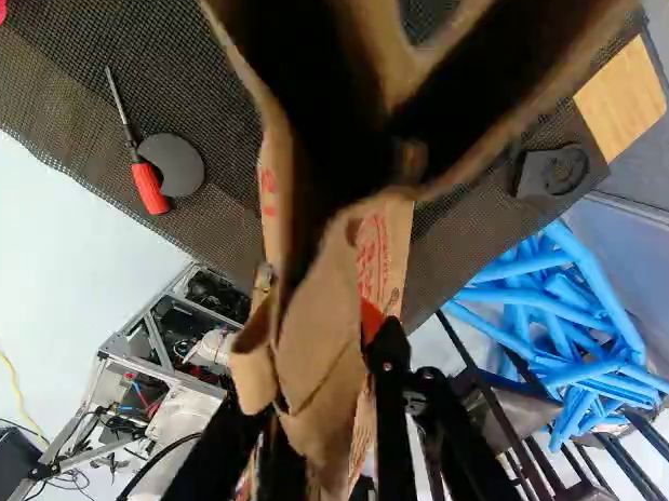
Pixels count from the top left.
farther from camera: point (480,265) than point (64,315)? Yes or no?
no
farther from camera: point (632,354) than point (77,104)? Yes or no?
yes
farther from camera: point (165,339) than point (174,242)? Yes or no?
yes
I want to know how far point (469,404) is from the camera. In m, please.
0.890 metres
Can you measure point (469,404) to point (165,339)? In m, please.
1.040 metres
